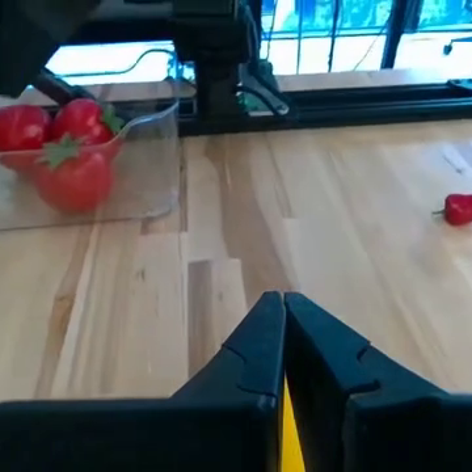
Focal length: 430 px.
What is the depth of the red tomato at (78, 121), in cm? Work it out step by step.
Physical size: about 4.6 cm
Endpoints: (54, 121), (104, 121)
Size in pixels = 104 - 54 = 50 px
Distance from the camera = focal length * physical size / size in pixels = 430 * 4.6 / 50 = 39.6 cm
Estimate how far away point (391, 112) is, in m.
0.54
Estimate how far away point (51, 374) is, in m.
0.28
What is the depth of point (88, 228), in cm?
39.4
